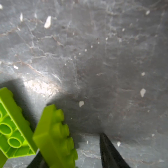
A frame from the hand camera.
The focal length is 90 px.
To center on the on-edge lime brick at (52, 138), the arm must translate left.
